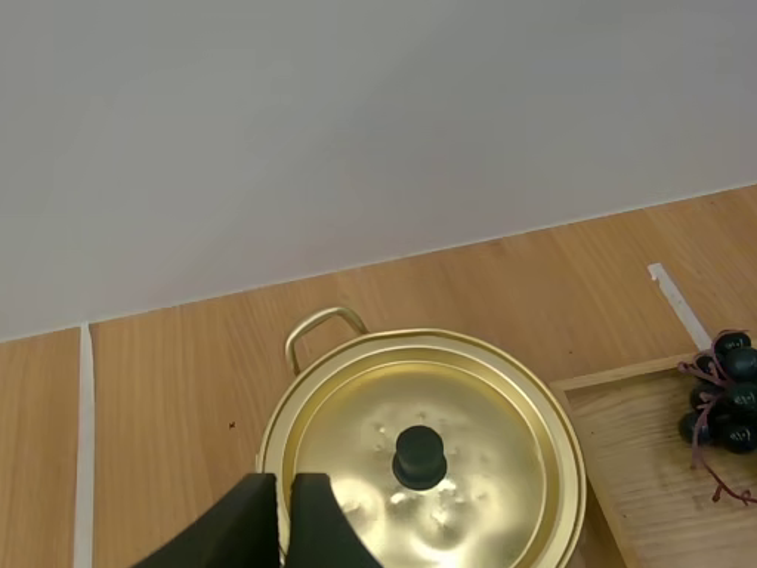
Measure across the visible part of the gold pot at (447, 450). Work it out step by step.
Real span ≈ 16.9 cm
Opposite edges: (284, 396), (574, 544)
Span in the image = √((574 − 284)² + (544 − 396)²) = 326 px
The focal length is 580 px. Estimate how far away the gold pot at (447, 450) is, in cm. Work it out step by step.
Distance from the camera = focal length × real span / span in the image = 580 × 16.9 / 326 = 30.1 cm
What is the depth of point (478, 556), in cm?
28.0
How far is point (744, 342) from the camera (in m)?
0.358
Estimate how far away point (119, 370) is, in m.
0.440
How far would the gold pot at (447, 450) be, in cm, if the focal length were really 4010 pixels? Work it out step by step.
Distance from the camera = focal length × real span / span in the image = 4010 × 16.9 / 326 = 207.9 cm
